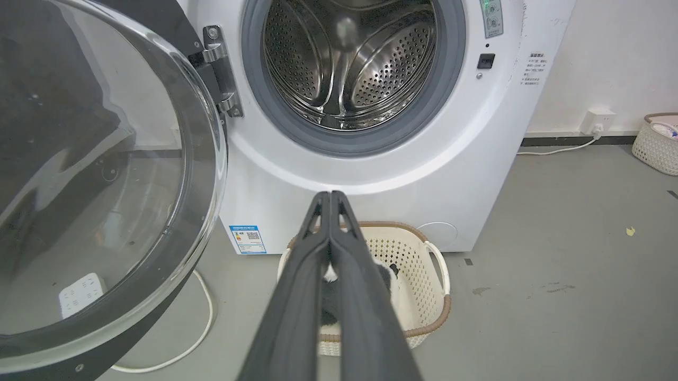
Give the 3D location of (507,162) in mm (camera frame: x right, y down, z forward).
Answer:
(321, -44, 474)

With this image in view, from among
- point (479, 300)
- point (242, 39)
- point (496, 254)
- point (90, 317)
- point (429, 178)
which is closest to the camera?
point (90, 317)

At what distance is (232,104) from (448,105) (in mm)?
362

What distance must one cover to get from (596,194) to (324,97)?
976 mm

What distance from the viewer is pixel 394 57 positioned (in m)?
0.403

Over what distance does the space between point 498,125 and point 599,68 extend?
84.8 centimetres

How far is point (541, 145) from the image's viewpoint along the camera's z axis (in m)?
1.038

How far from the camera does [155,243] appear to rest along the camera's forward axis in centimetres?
33.2

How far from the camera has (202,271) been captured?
0.683 meters

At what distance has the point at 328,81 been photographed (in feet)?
1.425

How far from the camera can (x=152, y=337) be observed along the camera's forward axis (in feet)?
1.835

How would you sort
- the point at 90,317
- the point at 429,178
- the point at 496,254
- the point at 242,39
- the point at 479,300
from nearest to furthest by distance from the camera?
the point at 90,317 → the point at 242,39 → the point at 429,178 → the point at 479,300 → the point at 496,254

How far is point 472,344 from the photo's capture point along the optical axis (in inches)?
20.25

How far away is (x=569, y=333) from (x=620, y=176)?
73.5 centimetres

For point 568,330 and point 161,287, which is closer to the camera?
point 161,287

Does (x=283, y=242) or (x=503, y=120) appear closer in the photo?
(x=503, y=120)

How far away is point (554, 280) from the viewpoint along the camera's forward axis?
1.988 feet

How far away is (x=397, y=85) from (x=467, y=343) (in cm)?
52.3

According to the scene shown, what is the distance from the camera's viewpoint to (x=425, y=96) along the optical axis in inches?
16.84

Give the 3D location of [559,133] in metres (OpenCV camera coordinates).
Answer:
(0.904, -0.211, 1.005)

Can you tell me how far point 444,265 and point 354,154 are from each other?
0.261m

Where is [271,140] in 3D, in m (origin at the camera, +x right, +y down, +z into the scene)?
(-0.120, -0.084, 0.483)

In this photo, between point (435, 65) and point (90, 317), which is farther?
point (435, 65)
